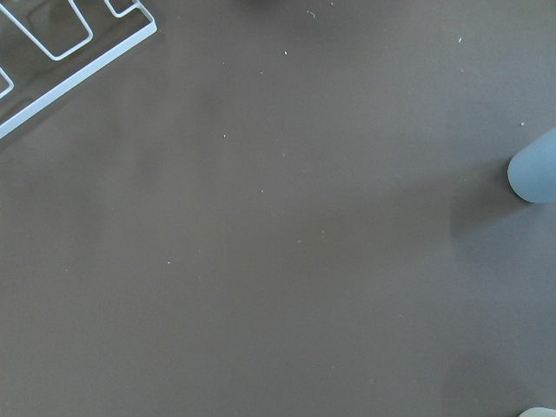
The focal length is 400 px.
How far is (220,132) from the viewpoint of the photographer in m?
0.393

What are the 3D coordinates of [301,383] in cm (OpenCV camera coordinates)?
(2.1, 15.3, 35.9)

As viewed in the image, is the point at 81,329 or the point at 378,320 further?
the point at 378,320

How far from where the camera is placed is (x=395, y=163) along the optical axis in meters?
0.407

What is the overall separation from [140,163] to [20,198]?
10.9 cm

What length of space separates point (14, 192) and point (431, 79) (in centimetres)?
42.4

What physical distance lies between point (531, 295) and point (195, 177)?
1.141ft

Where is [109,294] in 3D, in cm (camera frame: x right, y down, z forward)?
(-14.8, 7.4, 35.5)

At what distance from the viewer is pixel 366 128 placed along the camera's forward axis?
1.348 ft

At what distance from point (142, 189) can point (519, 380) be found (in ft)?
1.304

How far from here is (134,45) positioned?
15.74 inches

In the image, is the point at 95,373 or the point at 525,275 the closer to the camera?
the point at 95,373

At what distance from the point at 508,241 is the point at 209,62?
35.0 cm

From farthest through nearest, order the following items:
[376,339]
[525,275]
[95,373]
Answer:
[525,275]
[376,339]
[95,373]

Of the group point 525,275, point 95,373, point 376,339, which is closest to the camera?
point 95,373

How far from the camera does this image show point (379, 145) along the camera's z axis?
1.342 ft

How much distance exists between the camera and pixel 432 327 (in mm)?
381

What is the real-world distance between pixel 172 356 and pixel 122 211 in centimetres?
13.7

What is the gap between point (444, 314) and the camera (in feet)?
1.259

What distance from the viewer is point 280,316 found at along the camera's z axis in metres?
0.367

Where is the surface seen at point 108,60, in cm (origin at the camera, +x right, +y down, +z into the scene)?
(-16.6, -14.7, 39.3)

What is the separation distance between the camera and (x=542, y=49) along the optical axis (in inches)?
17.80
